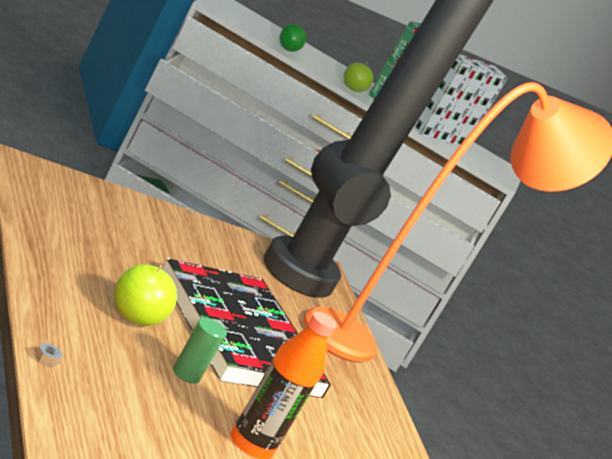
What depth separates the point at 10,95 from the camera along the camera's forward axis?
423.8 cm

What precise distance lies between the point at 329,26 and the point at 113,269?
14.582ft

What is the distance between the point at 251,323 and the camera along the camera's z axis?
2057 mm

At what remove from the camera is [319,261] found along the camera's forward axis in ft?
7.457

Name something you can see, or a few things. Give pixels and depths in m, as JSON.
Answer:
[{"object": "bottle", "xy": [283, 389], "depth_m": 1.787}, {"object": "cylinder", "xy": [199, 350], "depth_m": 1.877}]

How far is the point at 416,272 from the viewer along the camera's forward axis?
3888 mm

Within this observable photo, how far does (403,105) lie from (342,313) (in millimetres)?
308

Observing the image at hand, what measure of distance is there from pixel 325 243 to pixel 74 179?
0.370 metres

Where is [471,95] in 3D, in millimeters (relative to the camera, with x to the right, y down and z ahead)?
(402, -325, 3806)

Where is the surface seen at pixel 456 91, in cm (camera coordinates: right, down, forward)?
(36.2, -33.2, 377.7)

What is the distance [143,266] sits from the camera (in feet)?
6.378

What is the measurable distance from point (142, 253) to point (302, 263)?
258 mm

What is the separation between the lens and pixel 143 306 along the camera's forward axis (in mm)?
1917

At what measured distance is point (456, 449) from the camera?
3.730 metres

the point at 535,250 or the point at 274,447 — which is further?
the point at 535,250

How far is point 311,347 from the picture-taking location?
5.826 ft

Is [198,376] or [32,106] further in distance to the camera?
[32,106]

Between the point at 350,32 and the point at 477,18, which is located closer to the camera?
the point at 477,18
